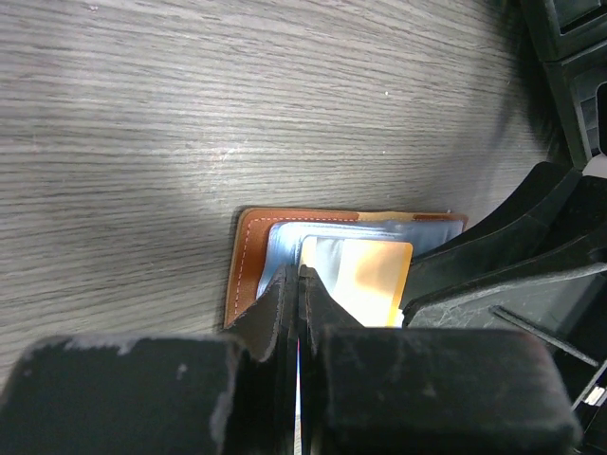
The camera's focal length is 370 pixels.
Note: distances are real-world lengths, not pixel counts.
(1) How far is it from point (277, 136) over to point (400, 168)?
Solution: around 7.5 cm
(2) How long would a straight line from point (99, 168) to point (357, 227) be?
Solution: around 10.4 cm
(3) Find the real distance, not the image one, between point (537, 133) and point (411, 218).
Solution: around 14.2 cm
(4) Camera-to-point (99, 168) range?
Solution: around 10.2 cm
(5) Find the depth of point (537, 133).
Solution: around 26.3 cm
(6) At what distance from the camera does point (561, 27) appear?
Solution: around 16.6 cm
